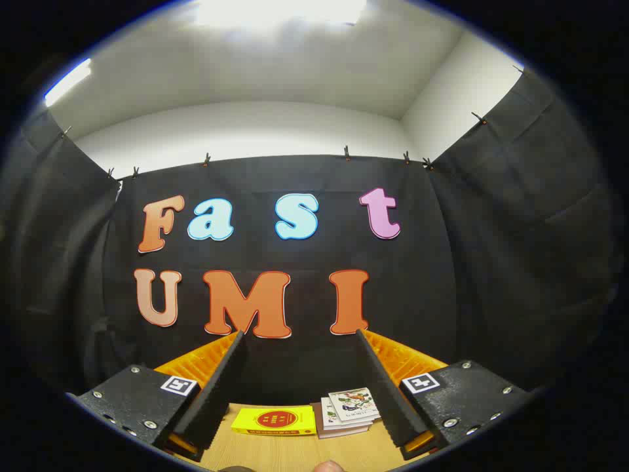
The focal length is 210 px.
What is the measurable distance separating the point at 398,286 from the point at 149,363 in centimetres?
126.9

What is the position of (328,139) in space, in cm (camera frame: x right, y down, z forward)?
(16.6, -119.6, 210.2)

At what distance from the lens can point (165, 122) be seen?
183.3 cm

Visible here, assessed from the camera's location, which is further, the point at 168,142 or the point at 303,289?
the point at 168,142

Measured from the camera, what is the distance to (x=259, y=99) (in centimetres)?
218.8

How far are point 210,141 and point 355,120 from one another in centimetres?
175.2

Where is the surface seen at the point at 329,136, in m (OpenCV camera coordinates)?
(0.177, -1.247, 2.122)

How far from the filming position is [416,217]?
993 millimetres

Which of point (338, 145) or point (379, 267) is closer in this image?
point (379, 267)

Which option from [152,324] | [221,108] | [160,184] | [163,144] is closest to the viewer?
[152,324]

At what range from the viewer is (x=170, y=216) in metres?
0.912

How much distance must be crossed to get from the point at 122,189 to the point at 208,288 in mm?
1087

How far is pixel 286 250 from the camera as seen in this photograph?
2.830ft

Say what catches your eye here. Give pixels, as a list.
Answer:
- yellow box (275, 420)
- wooden table (294, 452)

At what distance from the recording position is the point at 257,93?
6.828 feet

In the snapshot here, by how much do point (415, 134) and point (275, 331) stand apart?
291.3 centimetres

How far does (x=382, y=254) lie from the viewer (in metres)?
0.891

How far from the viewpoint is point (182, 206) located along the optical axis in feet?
3.079
